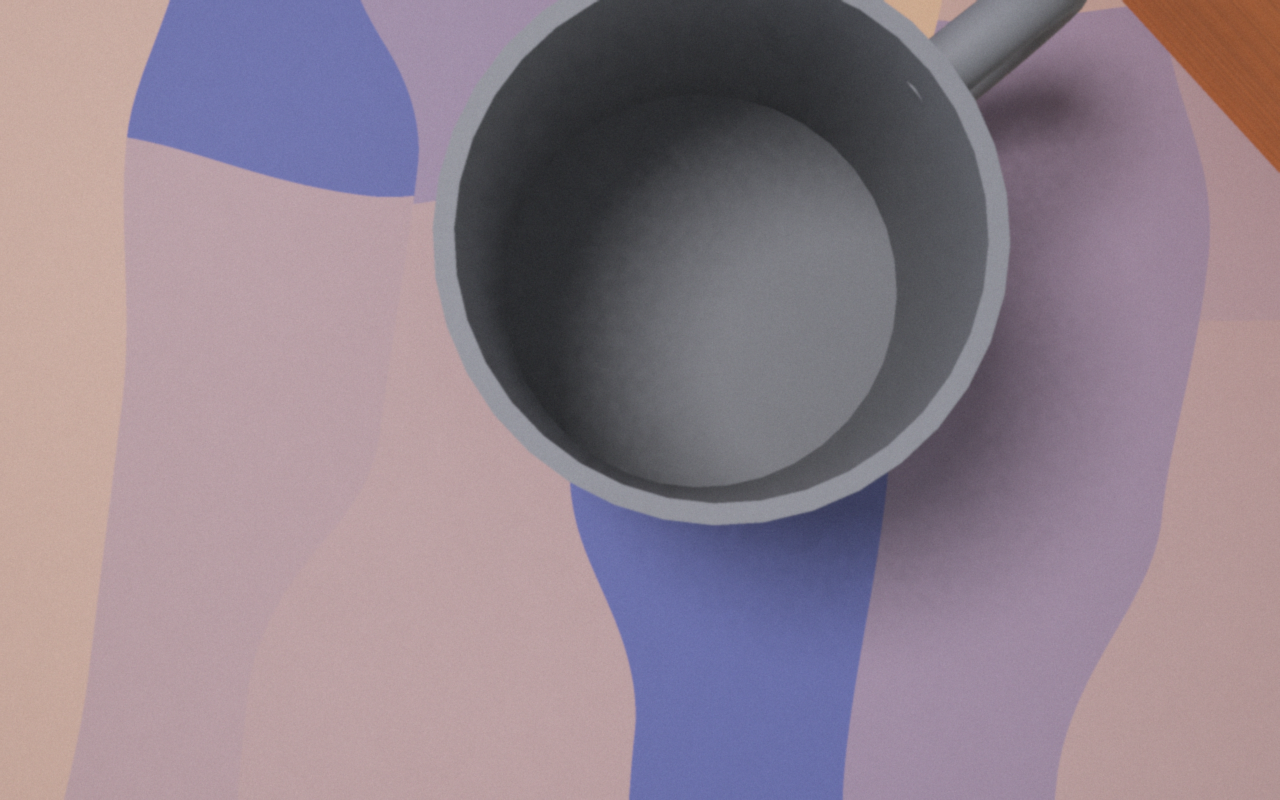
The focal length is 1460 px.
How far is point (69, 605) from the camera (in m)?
0.279
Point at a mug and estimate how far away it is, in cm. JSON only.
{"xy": [730, 241], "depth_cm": 27.7}
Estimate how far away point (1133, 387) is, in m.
0.280
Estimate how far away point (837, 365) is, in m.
0.276
